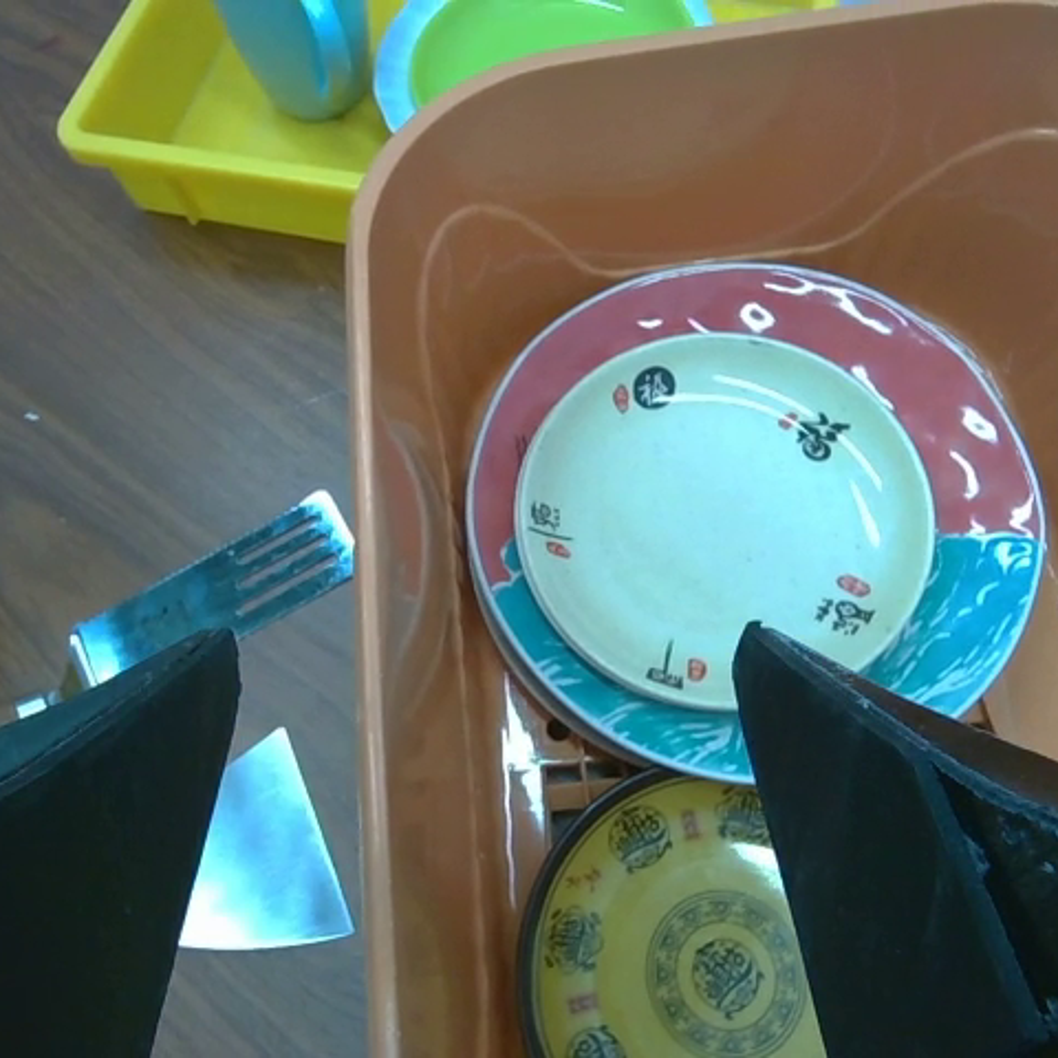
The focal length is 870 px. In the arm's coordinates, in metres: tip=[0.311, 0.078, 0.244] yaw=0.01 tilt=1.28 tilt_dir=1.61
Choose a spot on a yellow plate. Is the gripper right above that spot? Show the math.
Yellow plate: at (657, 946)
Where the gripper would land: (539, 796)
Offset right in the picture ≈ 0.041 m
Offset up in the picture ≈ -0.053 m
Picture right, in the arm's axes = (cos(yaw), sin(yaw)) = (cos(0.01), sin(0.01)) = (1.000, 0.010)
Picture up, in the arm's axes = (-sin(yaw), cos(yaw)) = (-0.010, 1.000)
Move = offset right * picture right + offset up * picture up = 0.041 * (1.000, 0.010) + (-0.053) * (-0.010, 1.000) = (0.042, -0.053) m
Target = tip + move = (0.311, 0.078) + (0.042, -0.053) = (0.353, 0.025) m
Length of the move = sqrt(0.042^2 + (-0.053)^2) = 0.068 m
Lined up (within 0.02 m)? 0.068 >= 0.02, so no
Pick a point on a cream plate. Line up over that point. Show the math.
Cream plate: at (717, 483)
Where the gripper would land: (539, 796)
Offset right in the picture ≈ 0.074 m
Offset up in the picture ≈ 0.113 m
Picture right, in the arm's axes = (cos(yaw), sin(yaw)) = (cos(0.01), sin(0.01)) = (1.000, 0.010)
Picture up, in the arm's axes = (-sin(yaw), cos(yaw)) = (-0.010, 1.000)
Move = offset right * picture right + offset up * picture up = 0.074 * (1.000, 0.010) + 0.113 * (-0.010, 1.000) = (0.073, 0.114) m
Target = tip + move = (0.311, 0.078) + (0.073, 0.114) = (0.384, 0.192) m
Length of the move = sqrt(0.073^2 + 0.114^2) = 0.135 m
Already lined up (within 0.02 m)? 0.135 >= 0.02, so no
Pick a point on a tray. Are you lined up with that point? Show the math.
Tray: at (970, 155)
Where the gripper would land: (539, 796)
Offset right in the picture ≈ 0.168 m
Offset up in the picture ≈ 0.213 m
Picture right, in the arm's axes = (cos(yaw), sin(yaw)) = (cos(0.01), sin(0.01)) = (1.000, 0.010)
Picture up, in the arm's axes = (-sin(yaw), cos(yaw)) = (-0.010, 1.000)
Move = offset right * picture right + offset up * picture up = 0.168 * (1.000, 0.010) + 0.213 * (-0.010, 1.000) = (0.166, 0.215) m
Target = tip + move = (0.311, 0.078) + (0.166, 0.215) = (0.477, 0.293) m
Length of the move = sqrt(0.166^2 + 0.215^2) = 0.272 m
Lined up (within 0.02 m)? 0.272 >= 0.02, so no
